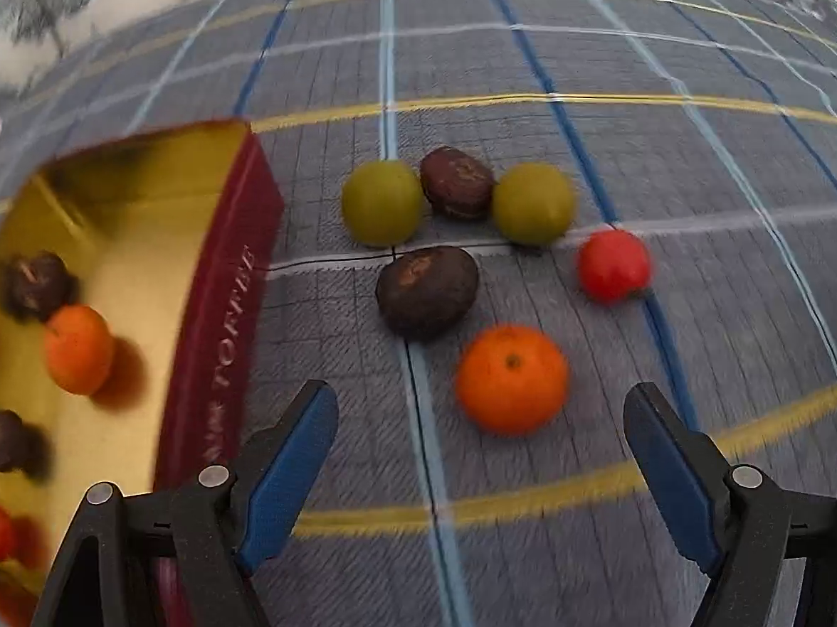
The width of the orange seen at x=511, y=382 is 37 mm.
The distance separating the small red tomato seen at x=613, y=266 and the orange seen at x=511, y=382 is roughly 63 mm.
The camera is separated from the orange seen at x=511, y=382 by 135 mm.
